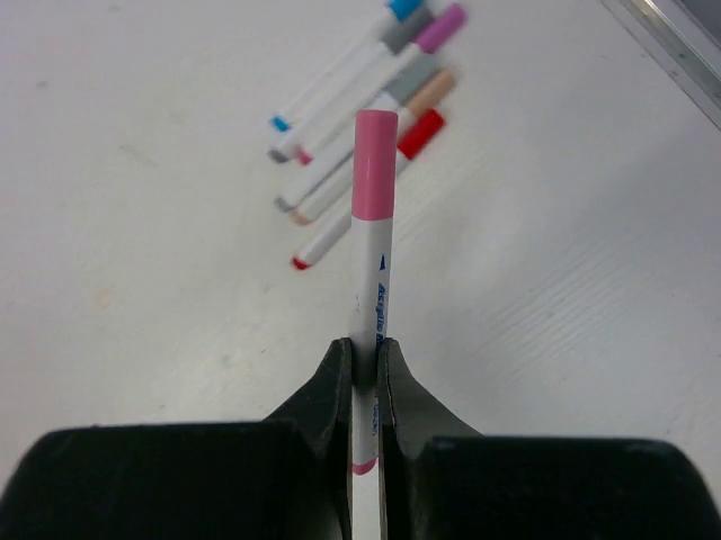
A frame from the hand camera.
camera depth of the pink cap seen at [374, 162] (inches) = 4.6
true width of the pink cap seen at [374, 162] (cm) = 1.1
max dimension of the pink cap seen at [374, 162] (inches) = 1.1
